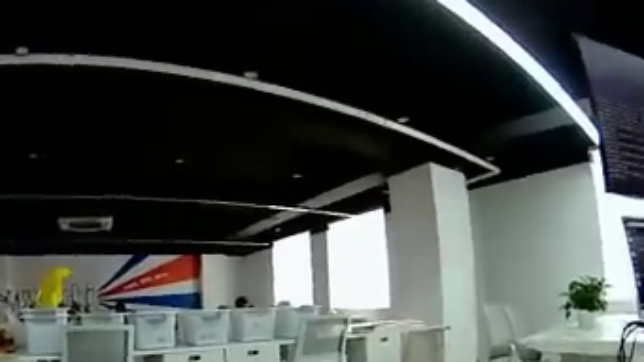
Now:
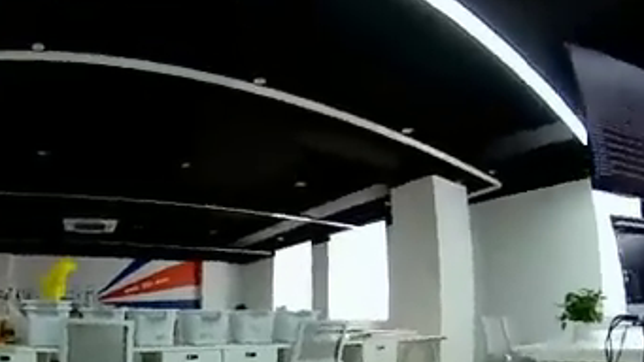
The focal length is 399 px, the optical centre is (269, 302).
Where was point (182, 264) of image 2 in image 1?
[180, 259]
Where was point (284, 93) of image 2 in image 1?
[276, 86]
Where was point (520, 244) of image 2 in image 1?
[520, 230]
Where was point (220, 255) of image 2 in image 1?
[218, 248]
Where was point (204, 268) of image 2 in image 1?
[203, 262]
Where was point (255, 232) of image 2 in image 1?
[253, 224]
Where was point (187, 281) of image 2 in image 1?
[187, 276]
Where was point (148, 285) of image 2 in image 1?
[147, 281]
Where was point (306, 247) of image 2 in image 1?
[305, 238]
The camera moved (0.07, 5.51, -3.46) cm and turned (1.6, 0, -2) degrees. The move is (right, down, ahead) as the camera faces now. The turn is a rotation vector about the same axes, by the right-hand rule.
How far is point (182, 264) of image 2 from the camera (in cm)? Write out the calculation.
Match in image 1: (180, 259)
Lens distortion: small
Without the rotation = (180, 259) rotated by (-1.6, 0, 2) degrees = (182, 267)
Shift in y = 267 − 264 = 3 px, too small to triangulate
Depth ≈ 594.5 cm
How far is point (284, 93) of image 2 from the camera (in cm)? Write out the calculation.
Match in image 1: (276, 86)
Lens distortion: too large to triangulate
Depth ≈ 284.1 cm
